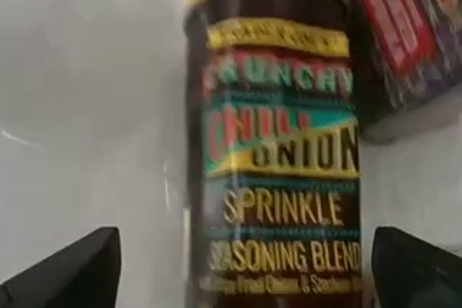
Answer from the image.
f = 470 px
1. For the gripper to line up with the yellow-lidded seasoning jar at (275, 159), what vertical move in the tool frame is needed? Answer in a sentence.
In the gripper's frame, the yellow-lidded seasoning jar at (275, 159) sits relative to its pointing line, up or down, at 19 mm up.
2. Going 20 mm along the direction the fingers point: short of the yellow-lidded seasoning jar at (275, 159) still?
no
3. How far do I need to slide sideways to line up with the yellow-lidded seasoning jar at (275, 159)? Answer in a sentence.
Measured left/right from the fingertips, the yellow-lidded seasoning jar at (275, 159) sits 6 mm to the right.
